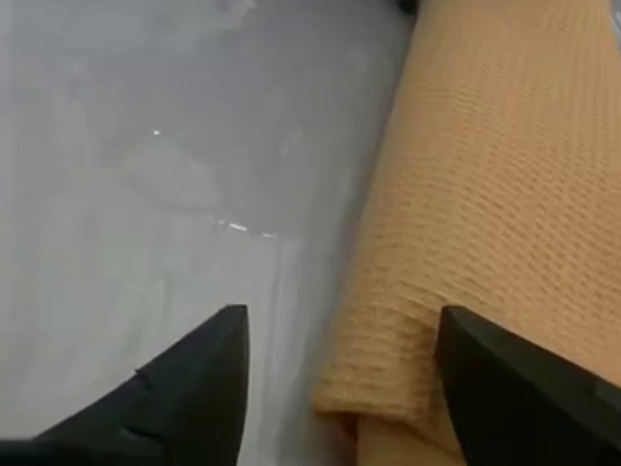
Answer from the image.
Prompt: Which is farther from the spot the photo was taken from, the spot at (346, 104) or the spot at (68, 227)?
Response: the spot at (346, 104)

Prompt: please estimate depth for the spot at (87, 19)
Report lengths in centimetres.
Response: 17.1 cm

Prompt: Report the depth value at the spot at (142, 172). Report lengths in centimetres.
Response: 14.3 cm

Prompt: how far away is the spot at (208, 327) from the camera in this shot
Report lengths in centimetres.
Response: 9.3 cm

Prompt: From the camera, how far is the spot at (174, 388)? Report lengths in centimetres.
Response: 6.9 cm

